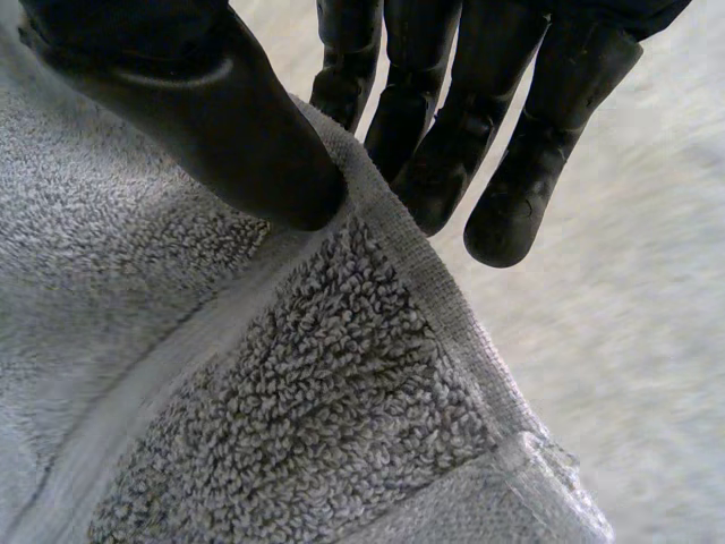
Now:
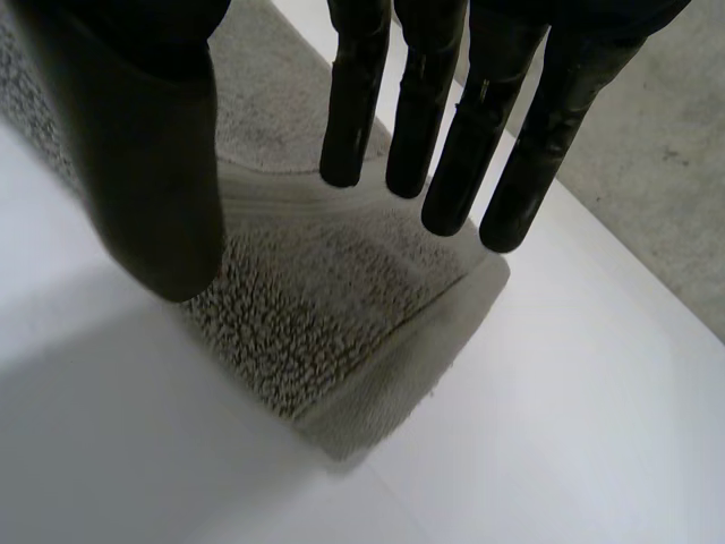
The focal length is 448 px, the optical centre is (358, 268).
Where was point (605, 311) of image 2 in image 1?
out of view
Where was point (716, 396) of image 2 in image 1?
out of view
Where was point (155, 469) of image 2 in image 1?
out of view
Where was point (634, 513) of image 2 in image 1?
out of view
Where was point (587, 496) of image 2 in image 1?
out of view
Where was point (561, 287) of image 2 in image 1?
out of view
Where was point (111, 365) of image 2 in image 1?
out of view
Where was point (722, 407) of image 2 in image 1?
out of view
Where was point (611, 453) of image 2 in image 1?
out of view
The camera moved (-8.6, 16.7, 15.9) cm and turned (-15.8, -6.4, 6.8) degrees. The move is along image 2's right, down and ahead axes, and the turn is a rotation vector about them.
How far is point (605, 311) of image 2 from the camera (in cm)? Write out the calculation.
Match in image 1: out of view, so can't triangulate
Estimated depth ≈ 44.0 cm
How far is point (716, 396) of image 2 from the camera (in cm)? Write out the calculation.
Match in image 1: out of view, so can't triangulate
Estimated depth ≈ 46.0 cm
